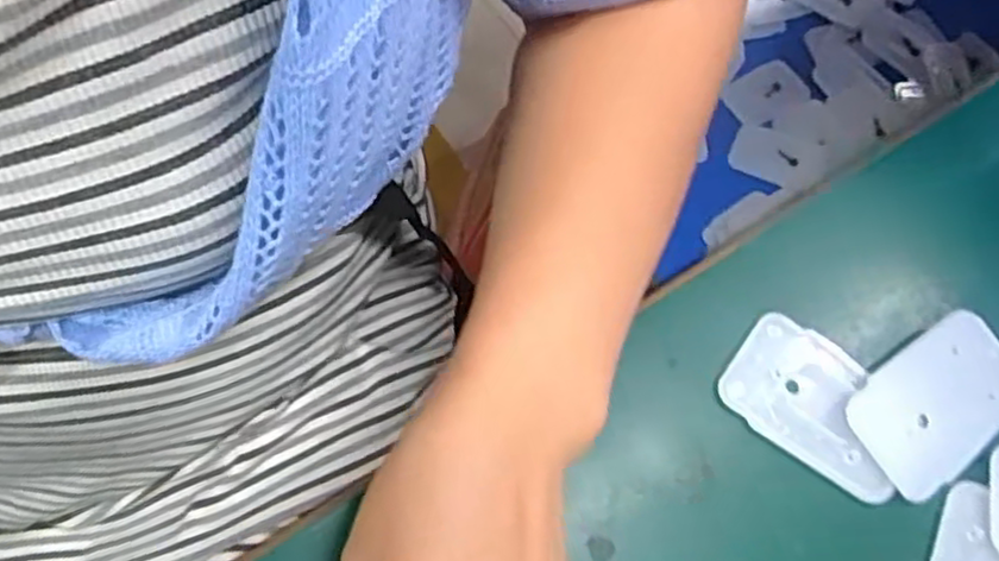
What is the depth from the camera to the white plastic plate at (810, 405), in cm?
29.7
